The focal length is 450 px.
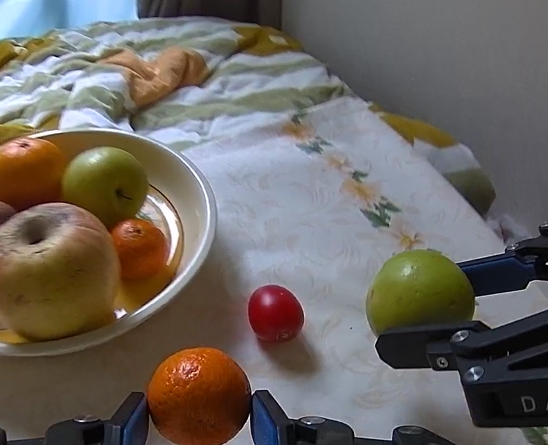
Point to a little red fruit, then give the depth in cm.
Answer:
(276,312), 23.4 cm

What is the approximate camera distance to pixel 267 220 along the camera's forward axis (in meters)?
0.319

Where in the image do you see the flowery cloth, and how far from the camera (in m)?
(321,218), 0.331 m

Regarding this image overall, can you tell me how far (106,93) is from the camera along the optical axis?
27.74 inches

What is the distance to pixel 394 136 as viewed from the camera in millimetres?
423

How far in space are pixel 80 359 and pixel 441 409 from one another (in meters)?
0.204

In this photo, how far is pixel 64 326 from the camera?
18.3cm

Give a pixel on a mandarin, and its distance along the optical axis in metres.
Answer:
[199, 397], 0.130 metres

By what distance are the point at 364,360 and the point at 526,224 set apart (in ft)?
2.321

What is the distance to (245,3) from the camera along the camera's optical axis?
136.6 centimetres

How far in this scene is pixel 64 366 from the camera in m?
0.207

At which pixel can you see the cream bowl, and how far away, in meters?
(200,218), 0.270 meters

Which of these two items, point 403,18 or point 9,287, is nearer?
point 9,287

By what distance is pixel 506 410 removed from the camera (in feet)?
0.391

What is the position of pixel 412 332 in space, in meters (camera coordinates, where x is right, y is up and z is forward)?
(0.059, -0.044, 0.179)

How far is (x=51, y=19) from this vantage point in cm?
123.1

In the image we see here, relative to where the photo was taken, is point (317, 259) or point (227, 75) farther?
point (227, 75)

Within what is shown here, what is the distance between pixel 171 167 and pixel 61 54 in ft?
2.642

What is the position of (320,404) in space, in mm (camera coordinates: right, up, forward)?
(26, -94, 220)

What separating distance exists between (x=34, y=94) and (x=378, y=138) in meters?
0.690

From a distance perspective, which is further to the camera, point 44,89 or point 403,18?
point 403,18
